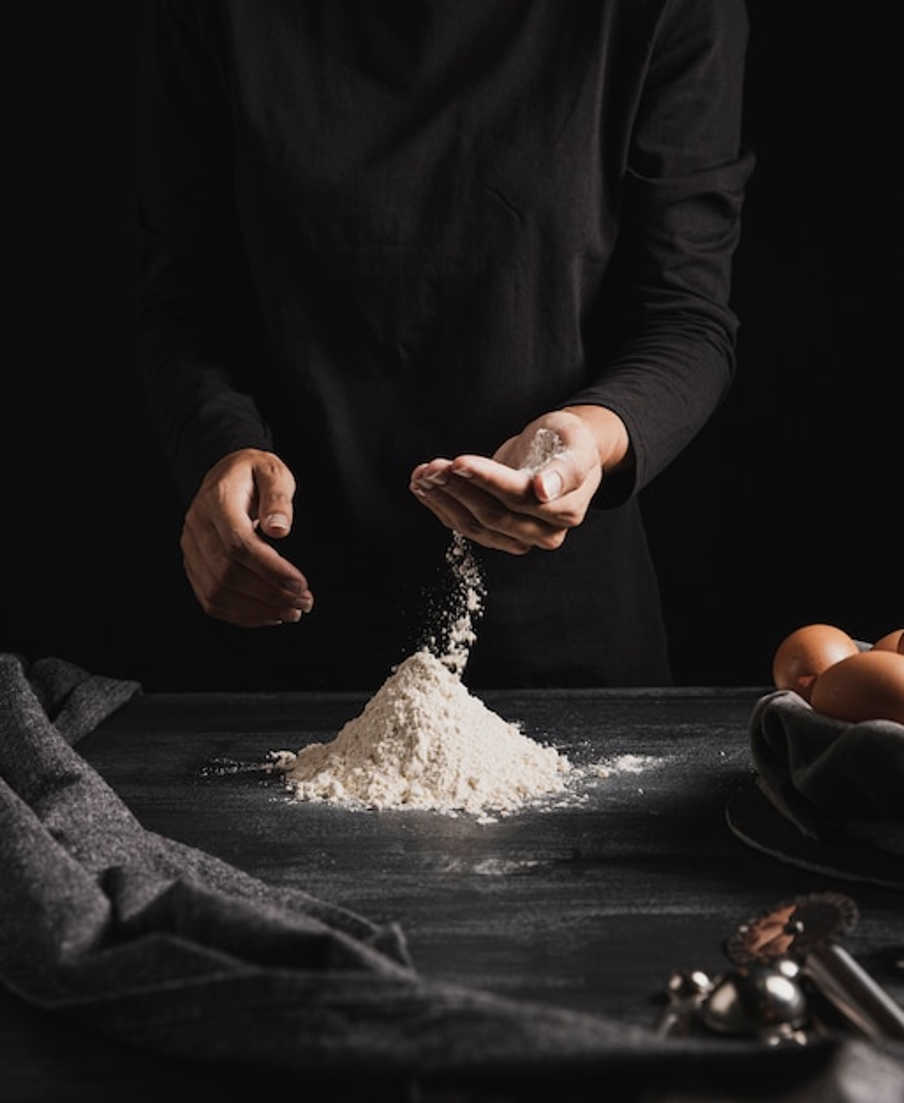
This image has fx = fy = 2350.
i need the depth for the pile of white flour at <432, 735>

approx. 1.6 m

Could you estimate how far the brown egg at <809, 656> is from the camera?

approx. 1.5 m

